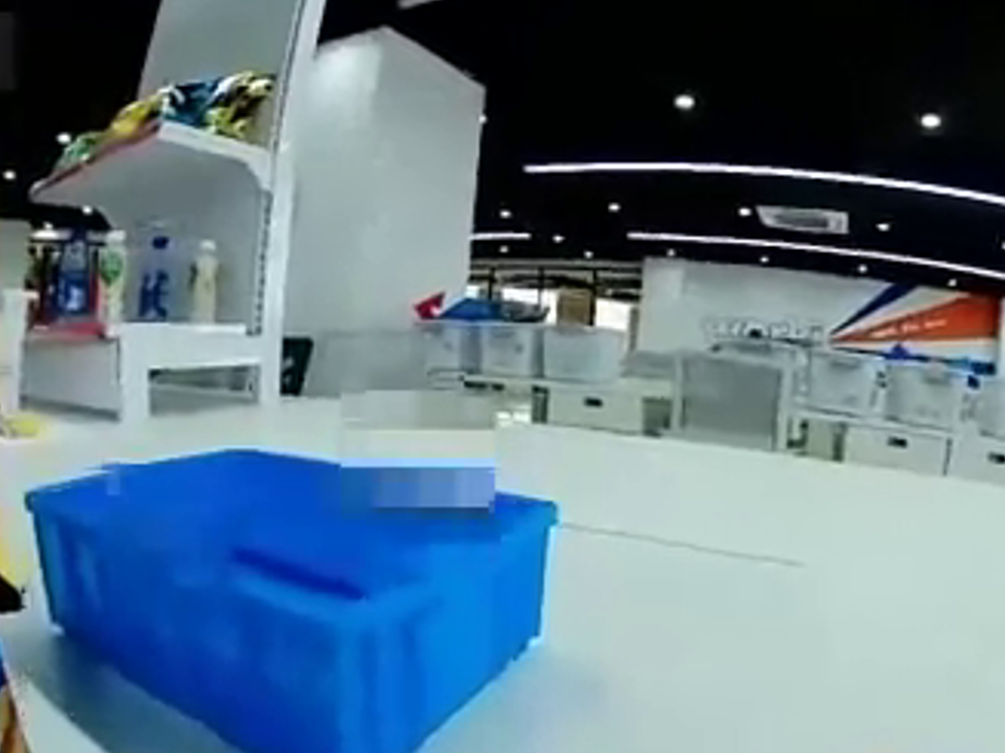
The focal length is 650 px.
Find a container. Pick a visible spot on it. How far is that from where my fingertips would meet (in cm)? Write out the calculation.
Where the fingertips would meet: at (601, 737), depth ≈ 12.8 cm
Container: at (579, 354), depth ≈ 262.9 cm
Forward = object depth - fingertip depth = 262.9 - 12.8 = 250.1 cm
Right of the fingertips ≈ 12.0 cm
Down from the fingertips ≈ -54.3 cm
Distance = √(forward² + right² + down²) = √(250.1² + 12.0² + (-54.3)²) = 256.2 cm
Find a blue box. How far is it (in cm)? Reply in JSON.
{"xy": [311, 616], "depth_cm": 17.0}
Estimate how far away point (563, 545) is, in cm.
48.7
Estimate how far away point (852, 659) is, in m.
0.312
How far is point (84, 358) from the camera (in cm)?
96.0
